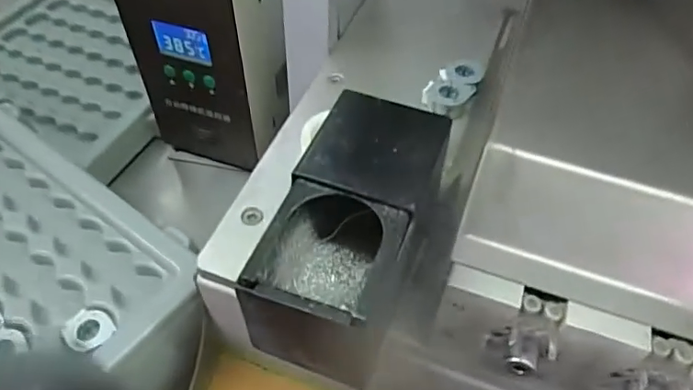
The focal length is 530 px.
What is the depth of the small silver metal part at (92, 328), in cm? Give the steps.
Opposite edges: (67, 346), (107, 313)
Real size ≈ 3.0 cm
Size in the image = √((107 - 67)² + (346 - 313)²) = 52 px
Distance from the camera = focal length × real size / size in the image = 530 × 3.0 / 52 = 30.6 cm
